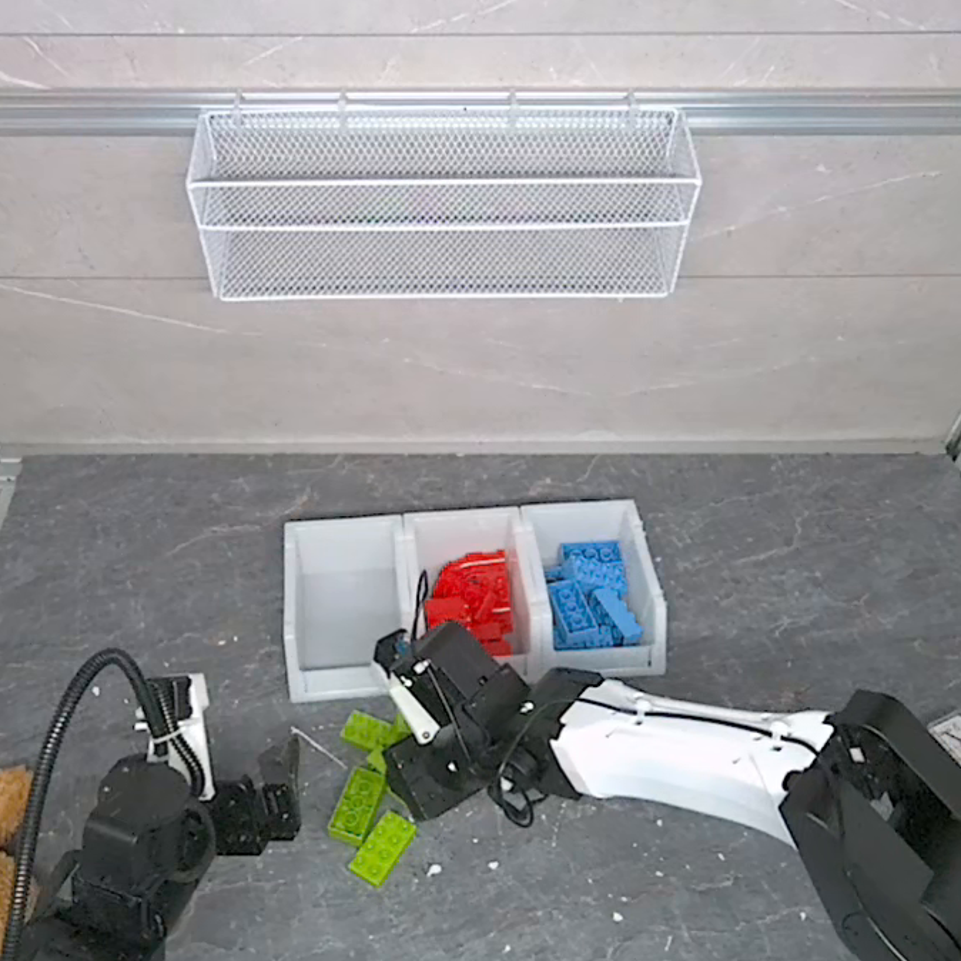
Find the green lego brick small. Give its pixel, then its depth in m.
(379, 860), 0.908 m
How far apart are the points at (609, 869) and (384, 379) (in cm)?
58.8
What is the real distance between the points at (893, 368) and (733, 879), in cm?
62.2
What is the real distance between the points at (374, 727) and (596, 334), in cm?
49.8
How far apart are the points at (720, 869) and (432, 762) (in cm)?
28.9
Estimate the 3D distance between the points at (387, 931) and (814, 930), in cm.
36.1
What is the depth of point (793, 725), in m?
0.564
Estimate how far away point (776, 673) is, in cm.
105.0
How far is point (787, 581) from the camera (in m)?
1.117
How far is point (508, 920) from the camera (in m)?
0.883
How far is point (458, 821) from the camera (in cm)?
93.8
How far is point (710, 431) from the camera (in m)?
1.260
